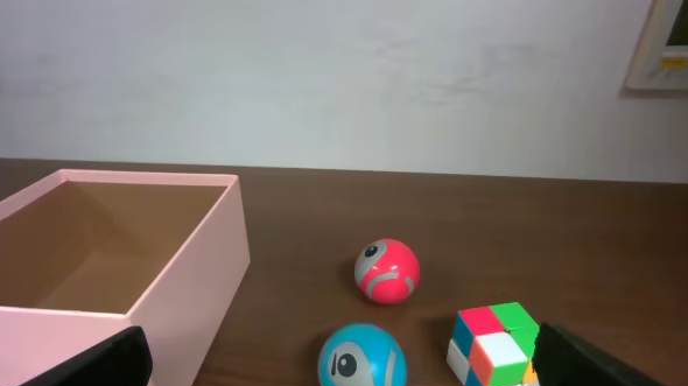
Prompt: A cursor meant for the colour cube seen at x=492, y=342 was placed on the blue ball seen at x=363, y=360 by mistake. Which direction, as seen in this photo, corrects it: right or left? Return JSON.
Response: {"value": "right"}

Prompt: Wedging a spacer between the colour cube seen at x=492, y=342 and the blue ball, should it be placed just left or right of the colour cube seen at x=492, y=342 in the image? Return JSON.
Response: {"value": "left"}

